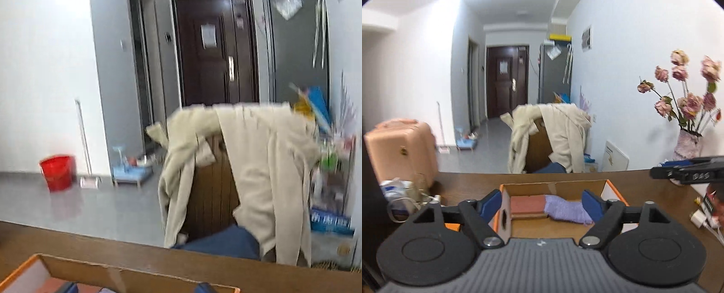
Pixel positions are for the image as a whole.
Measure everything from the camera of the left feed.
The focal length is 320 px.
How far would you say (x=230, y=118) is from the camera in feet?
3.350

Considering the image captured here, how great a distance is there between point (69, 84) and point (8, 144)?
1.123 meters

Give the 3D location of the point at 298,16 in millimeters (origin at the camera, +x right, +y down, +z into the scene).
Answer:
(1041, -1184, 2469)

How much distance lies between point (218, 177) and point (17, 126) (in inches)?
110.37

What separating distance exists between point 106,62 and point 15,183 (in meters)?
1.687

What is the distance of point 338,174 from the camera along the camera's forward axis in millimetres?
1738

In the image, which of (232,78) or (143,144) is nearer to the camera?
(143,144)

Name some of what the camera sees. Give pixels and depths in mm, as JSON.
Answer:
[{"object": "box", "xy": [137, 276], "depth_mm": 406}]

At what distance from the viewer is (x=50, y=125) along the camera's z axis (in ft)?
9.726

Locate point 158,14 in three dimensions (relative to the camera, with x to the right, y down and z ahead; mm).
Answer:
(-244, -1845, 4066)

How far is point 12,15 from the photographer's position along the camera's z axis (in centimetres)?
272.6

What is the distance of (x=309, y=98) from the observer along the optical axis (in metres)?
2.488

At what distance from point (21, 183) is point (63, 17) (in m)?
1.827

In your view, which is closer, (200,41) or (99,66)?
(99,66)

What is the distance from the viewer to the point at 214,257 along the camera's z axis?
544 mm

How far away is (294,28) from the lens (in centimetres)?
251.8

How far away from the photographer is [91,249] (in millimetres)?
584
